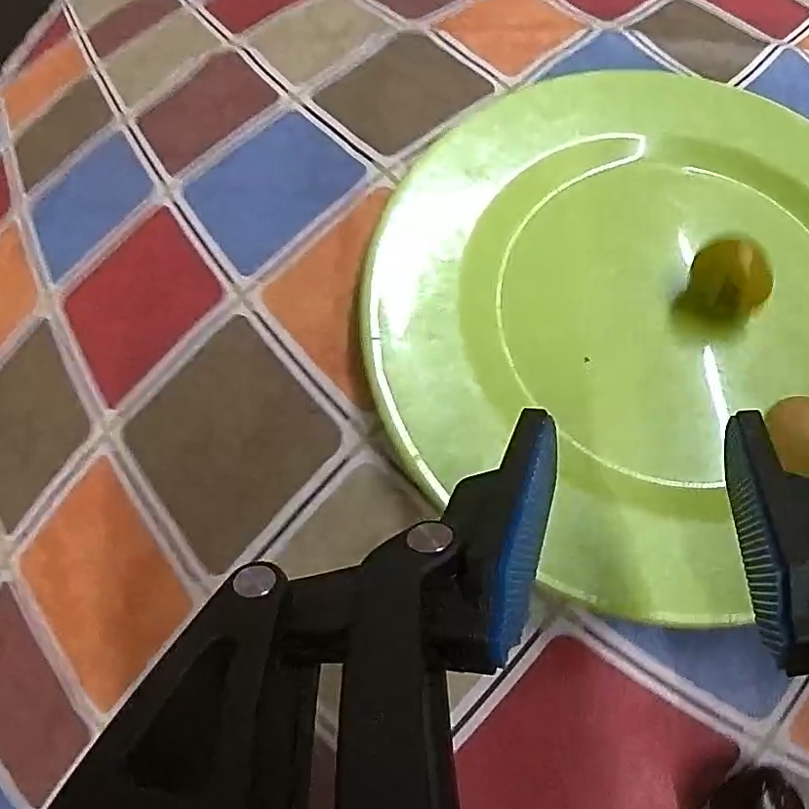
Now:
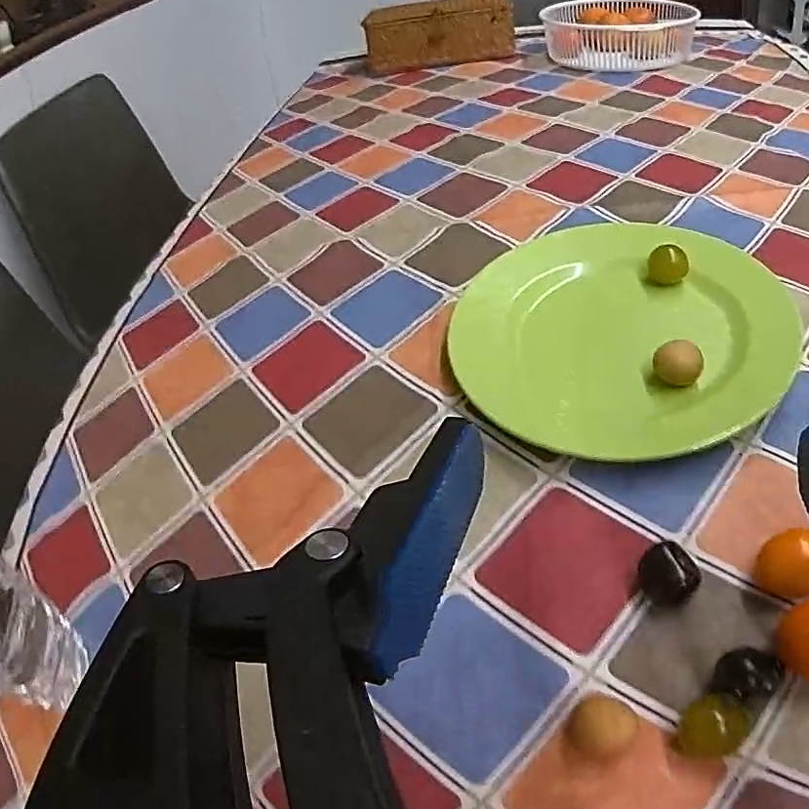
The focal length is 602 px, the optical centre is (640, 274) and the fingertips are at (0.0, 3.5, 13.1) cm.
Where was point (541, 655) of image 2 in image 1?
out of view
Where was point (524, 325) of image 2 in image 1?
[518, 239]
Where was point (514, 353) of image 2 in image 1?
[494, 295]
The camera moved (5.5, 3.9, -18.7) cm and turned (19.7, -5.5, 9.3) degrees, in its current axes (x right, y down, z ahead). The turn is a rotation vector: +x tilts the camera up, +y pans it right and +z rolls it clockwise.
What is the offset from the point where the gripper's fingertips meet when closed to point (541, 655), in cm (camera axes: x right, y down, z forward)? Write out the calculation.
In image 1: out of view, so can't triangulate
Estimated depth ≈ 21.9 cm
Right of the camera ≈ -4.3 cm
Down from the camera ≈ 16.4 cm
From the fingertips = (right, down, depth) - fingertips = (-4.3, 16.4, 21.9) - (0.0, 3.5, 13.1) = (-4.3, 12.9, 8.8) cm
Between the fingers? no
